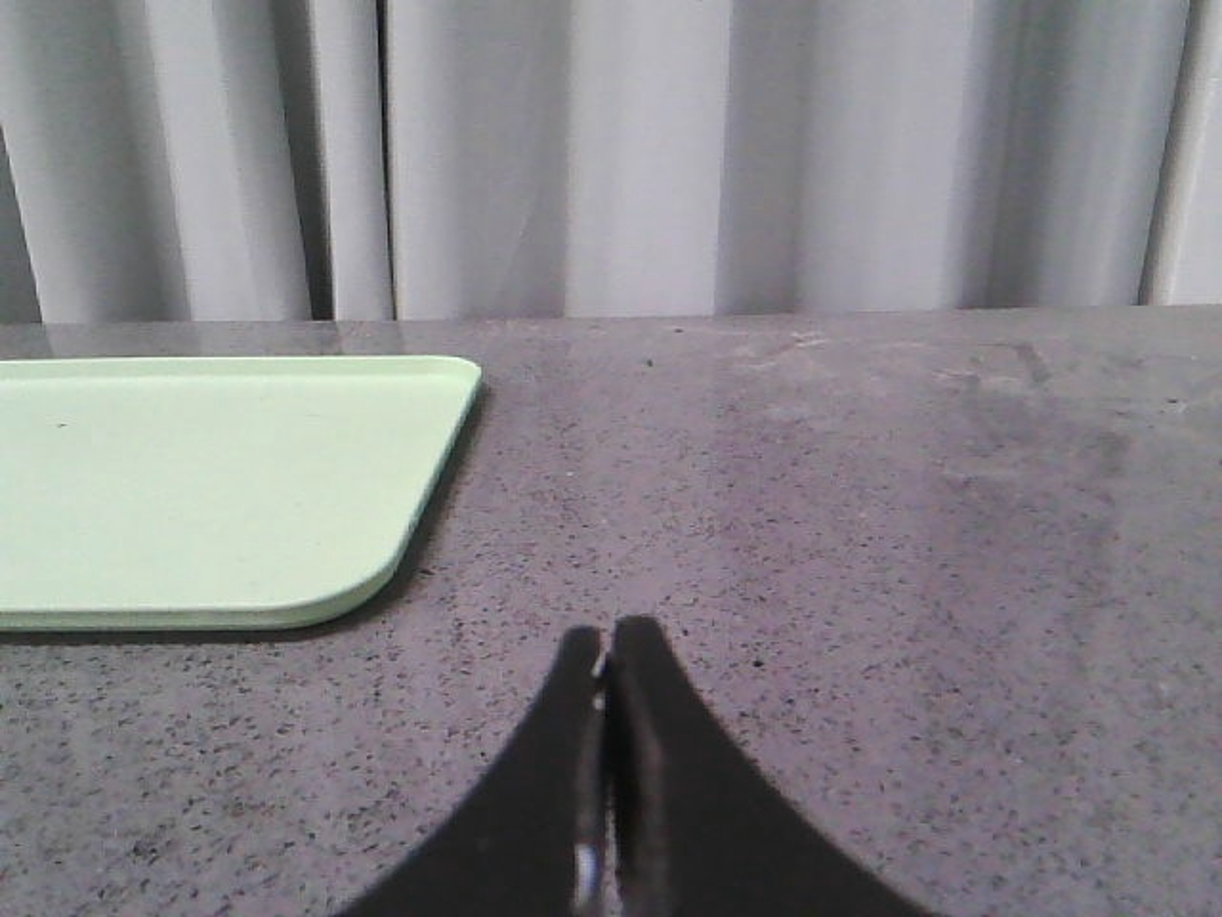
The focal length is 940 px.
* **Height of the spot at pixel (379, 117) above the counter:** 13.5 centimetres
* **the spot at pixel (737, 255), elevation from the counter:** 3.8 centimetres
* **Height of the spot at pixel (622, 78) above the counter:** 15.6 centimetres
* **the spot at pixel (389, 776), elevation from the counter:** 0.0 centimetres
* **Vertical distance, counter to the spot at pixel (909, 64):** 15.9 centimetres
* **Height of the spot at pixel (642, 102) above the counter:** 14.1 centimetres
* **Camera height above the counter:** 17.0 centimetres
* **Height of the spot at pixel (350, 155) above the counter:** 11.2 centimetres
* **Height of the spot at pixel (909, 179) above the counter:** 8.8 centimetres
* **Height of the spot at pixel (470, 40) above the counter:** 18.1 centimetres
